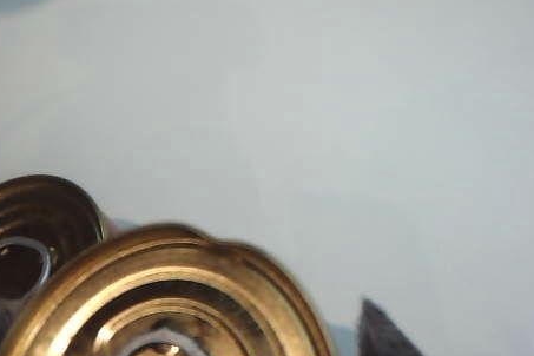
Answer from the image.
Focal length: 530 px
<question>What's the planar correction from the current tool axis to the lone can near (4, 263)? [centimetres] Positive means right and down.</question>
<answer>[-4.9, 2.4]</answer>
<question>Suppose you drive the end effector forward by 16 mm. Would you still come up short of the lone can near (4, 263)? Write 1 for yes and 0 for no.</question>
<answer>1</answer>
